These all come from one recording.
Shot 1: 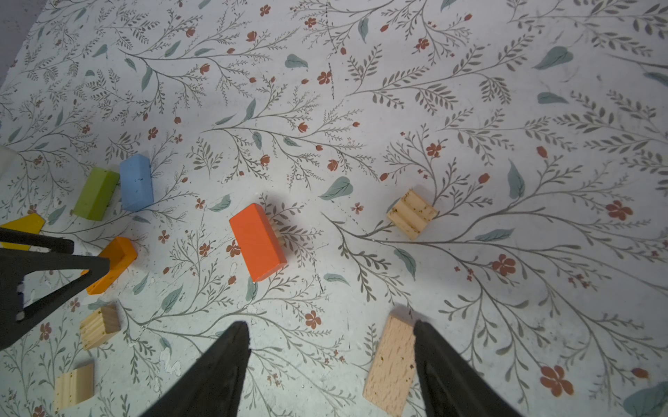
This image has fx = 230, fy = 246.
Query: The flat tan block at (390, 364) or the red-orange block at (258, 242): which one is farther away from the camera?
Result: The red-orange block
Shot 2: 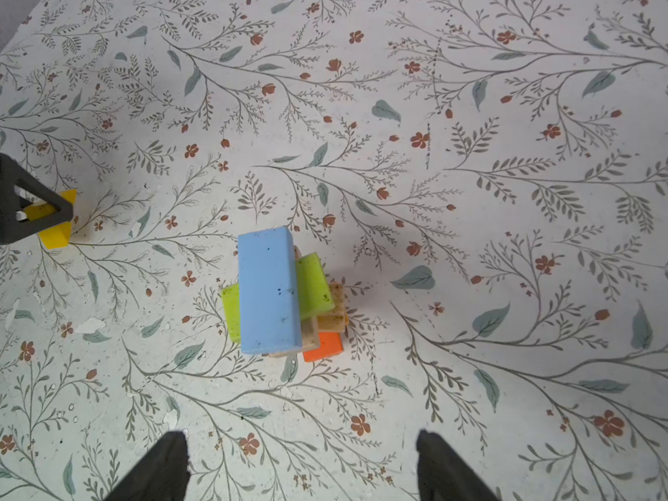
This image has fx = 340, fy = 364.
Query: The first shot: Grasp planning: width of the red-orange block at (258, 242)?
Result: ~1.3 inches
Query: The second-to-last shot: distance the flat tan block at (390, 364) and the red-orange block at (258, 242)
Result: ~5.5 inches
